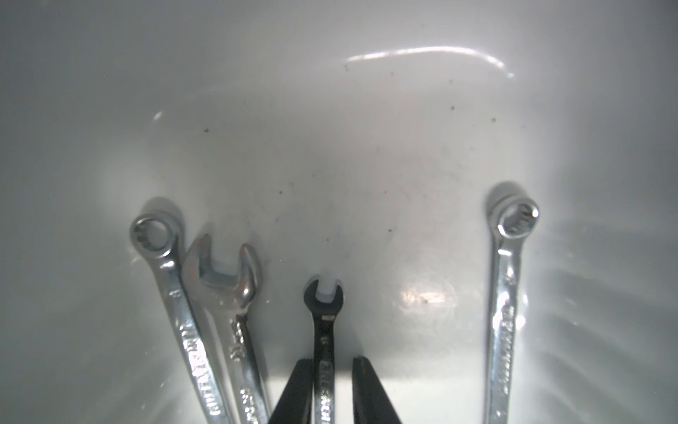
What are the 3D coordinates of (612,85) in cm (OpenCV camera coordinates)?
(7.8, -3.7, 6.6)

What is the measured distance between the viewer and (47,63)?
69 millimetres

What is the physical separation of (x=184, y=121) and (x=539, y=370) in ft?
0.504

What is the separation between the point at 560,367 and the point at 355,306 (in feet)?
0.279

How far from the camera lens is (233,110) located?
71 millimetres

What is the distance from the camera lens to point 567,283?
0.084 meters

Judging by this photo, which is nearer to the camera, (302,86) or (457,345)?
(302,86)

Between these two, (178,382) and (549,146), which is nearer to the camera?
(549,146)

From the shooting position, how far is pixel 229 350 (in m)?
0.091

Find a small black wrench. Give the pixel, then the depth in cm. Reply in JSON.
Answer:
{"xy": [325, 330], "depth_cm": 8.7}

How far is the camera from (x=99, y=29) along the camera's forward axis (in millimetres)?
67

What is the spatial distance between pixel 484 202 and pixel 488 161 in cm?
1.2

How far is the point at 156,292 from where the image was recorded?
0.089 meters

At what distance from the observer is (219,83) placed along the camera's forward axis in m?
0.070

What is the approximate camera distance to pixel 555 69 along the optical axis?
0.066 meters

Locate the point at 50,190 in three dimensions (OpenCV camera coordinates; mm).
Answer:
(-93, -12, 79)

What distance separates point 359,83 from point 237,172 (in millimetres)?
45

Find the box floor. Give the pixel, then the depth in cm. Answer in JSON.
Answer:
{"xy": [330, 165], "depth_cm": 7.5}
